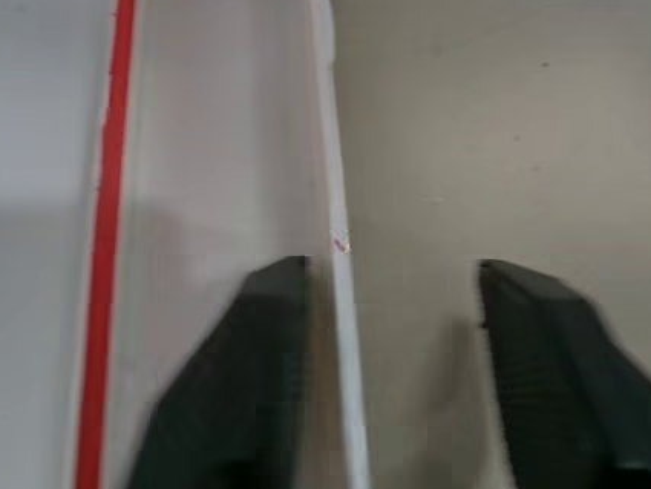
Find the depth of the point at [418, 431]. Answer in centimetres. That's 9.7 cm.
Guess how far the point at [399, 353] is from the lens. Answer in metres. About 0.102 m from the camera.
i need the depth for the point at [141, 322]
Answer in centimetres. It's 10.5 cm away.
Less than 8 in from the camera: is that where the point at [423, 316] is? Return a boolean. true
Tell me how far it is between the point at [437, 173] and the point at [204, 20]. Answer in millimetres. roughly 63 mm
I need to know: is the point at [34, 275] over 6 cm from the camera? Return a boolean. true
